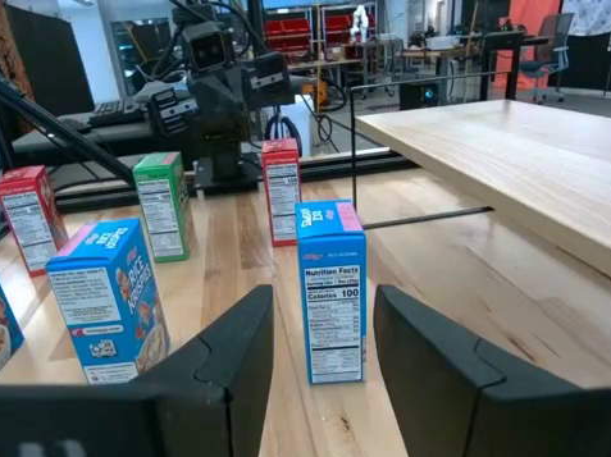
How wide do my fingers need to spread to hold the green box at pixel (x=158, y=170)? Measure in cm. 5.3 centimeters.
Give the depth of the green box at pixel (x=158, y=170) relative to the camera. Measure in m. 0.475 meters.
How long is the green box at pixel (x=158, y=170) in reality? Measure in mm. 133 millimeters.
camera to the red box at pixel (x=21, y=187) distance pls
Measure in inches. 19.0 inches.
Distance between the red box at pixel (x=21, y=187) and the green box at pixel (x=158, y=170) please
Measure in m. 0.165 meters.
